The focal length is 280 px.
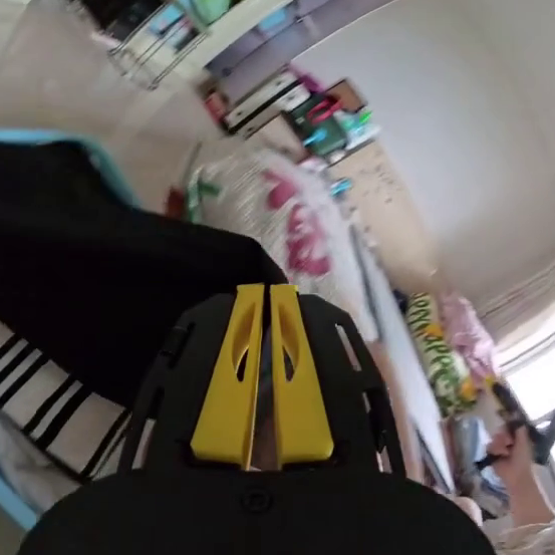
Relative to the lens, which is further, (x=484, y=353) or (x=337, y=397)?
(x=484, y=353)

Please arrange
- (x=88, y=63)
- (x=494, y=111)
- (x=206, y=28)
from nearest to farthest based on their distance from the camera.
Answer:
1. (x=88, y=63)
2. (x=206, y=28)
3. (x=494, y=111)

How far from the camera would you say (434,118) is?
8.263ft

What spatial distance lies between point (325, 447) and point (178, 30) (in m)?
2.905

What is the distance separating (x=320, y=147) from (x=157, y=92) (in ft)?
5.497

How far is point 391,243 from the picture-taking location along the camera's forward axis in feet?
10.395

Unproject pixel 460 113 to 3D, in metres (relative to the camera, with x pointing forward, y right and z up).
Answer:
(2.404, 2.023, 1.781)

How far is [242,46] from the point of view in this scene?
244.8 cm

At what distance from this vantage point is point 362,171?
296.6 cm

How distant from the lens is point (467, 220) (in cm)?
283.0

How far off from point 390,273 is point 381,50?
2581 millimetres

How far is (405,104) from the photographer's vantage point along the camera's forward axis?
2.541 metres

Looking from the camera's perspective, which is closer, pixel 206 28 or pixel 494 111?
pixel 206 28

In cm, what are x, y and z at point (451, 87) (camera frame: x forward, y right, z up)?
(230.8, 191.2, 204.8)

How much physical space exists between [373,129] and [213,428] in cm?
329.3

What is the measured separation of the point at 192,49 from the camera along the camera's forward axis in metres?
2.031

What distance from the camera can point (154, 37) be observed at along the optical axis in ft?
5.576

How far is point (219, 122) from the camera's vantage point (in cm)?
269.6

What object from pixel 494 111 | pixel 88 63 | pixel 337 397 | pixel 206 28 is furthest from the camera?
pixel 494 111

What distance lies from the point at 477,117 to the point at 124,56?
3449 mm

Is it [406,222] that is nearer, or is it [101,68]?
[101,68]

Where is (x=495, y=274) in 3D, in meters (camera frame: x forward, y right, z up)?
(2.922, 2.734, 0.037)

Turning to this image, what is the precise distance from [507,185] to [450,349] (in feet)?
6.927
